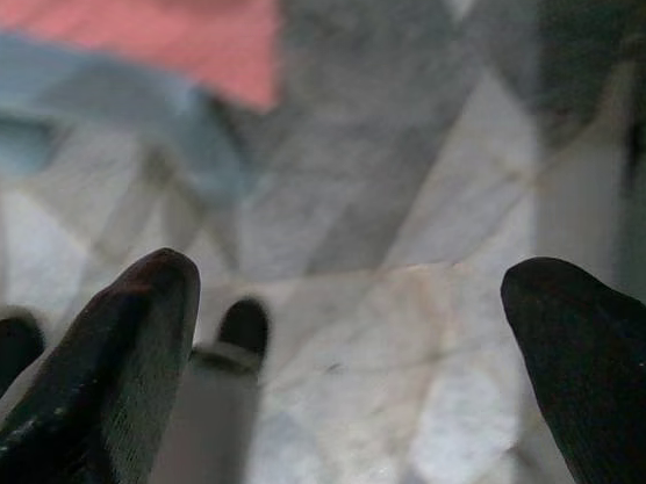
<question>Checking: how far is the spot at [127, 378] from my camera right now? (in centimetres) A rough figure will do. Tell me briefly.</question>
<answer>Along the camera's viewing axis, the spot at [127, 378] is 6 cm out.</answer>
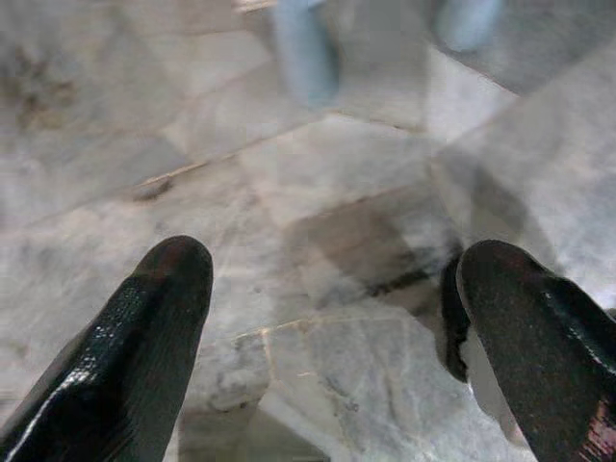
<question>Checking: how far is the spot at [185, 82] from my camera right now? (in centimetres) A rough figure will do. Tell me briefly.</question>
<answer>Along the camera's viewing axis, the spot at [185, 82] is 78 cm out.</answer>
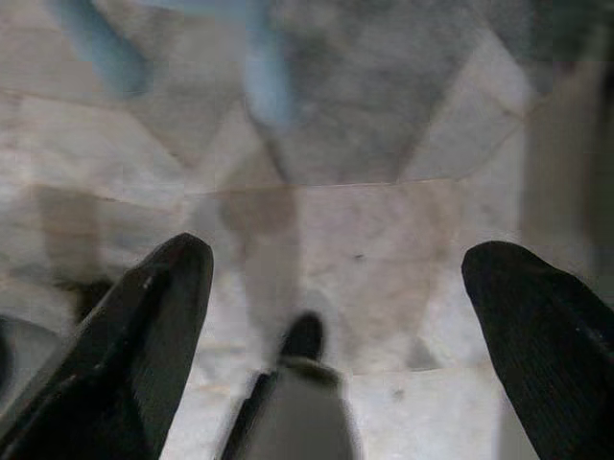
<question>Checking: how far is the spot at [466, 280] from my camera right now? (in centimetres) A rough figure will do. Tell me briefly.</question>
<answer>Along the camera's viewing axis, the spot at [466, 280] is 10 cm out.</answer>
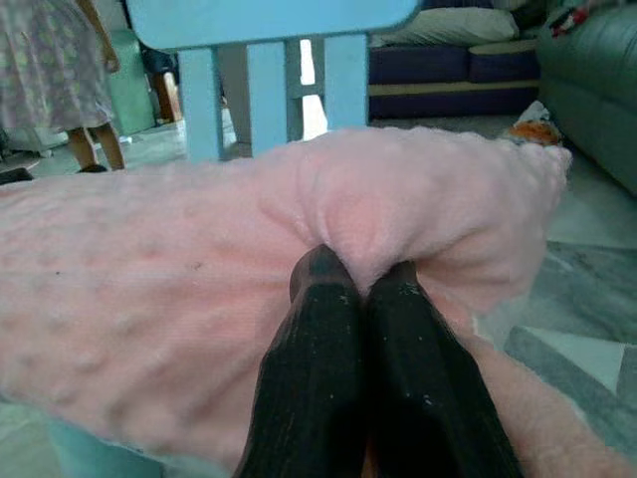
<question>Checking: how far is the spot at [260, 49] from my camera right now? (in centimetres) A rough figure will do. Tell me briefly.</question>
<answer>Along the camera's viewing axis, the spot at [260, 49] is 44 cm out.</answer>
